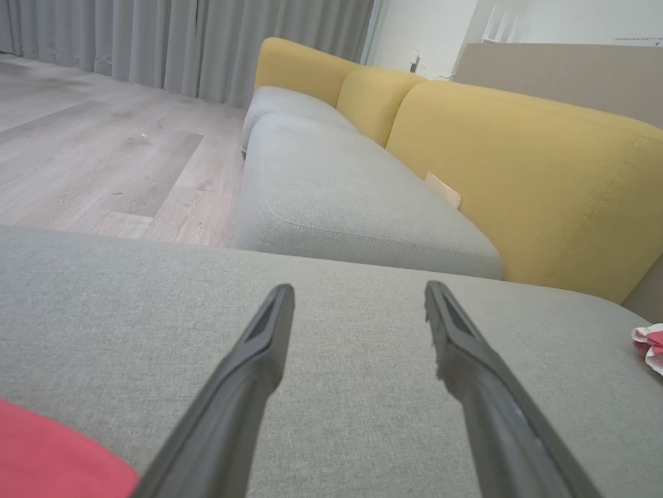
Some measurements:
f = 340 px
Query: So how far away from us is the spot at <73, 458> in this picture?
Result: The depth is 15.3 cm.
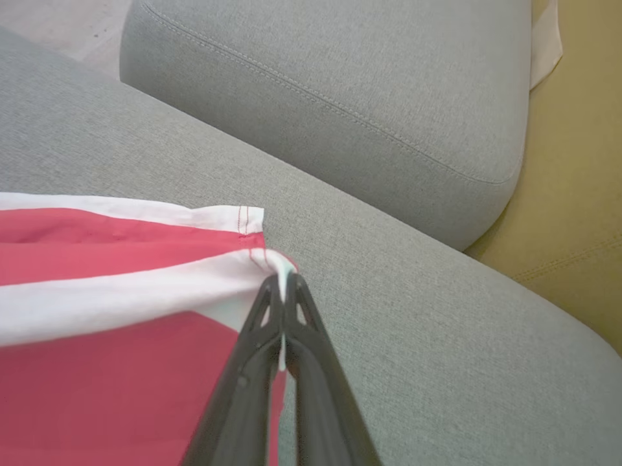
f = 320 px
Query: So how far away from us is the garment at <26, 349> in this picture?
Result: The depth is 14.0 cm.
